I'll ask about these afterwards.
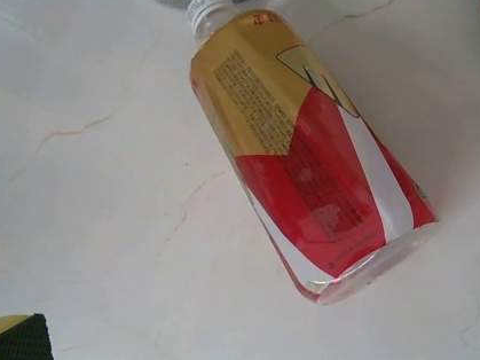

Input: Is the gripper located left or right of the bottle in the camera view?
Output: Left.
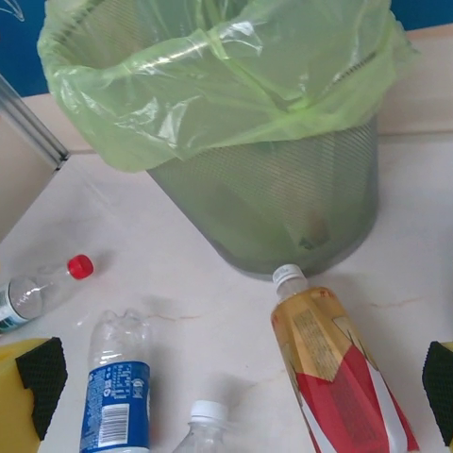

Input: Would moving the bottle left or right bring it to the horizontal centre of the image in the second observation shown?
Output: Right.
